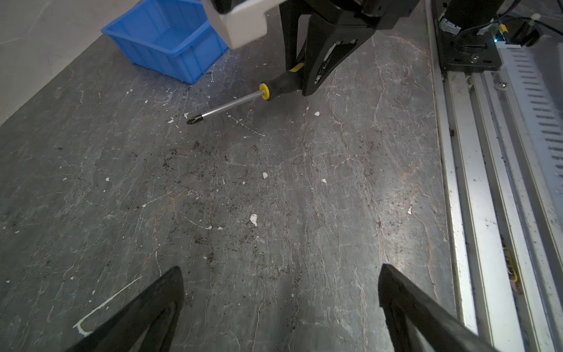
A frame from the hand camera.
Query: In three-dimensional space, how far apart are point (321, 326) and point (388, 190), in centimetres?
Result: About 14 centimetres.
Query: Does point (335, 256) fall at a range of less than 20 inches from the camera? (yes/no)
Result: Yes.
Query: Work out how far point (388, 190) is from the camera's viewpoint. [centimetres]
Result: About 22 centimetres.
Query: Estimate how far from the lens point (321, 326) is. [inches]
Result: About 7 inches.
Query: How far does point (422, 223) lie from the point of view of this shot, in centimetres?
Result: About 20 centimetres.
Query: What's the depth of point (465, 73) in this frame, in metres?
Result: About 0.29 metres.
